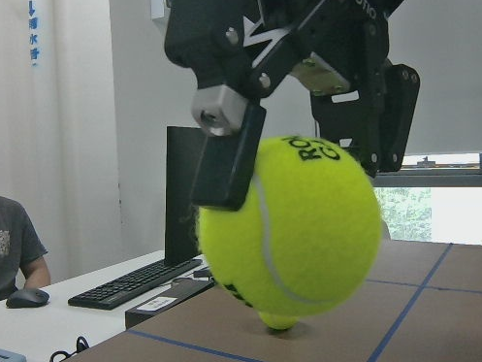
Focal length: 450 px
For the tennis ball at [294, 252], the width is seven centimetres.
Between the keyboard at [127, 286] and the tennis ball at [294, 252], the lens is nearest to the tennis ball.
The distance of the tennis ball at [294, 252] from the keyboard at [127, 286] is about one hundred twenty-three centimetres.
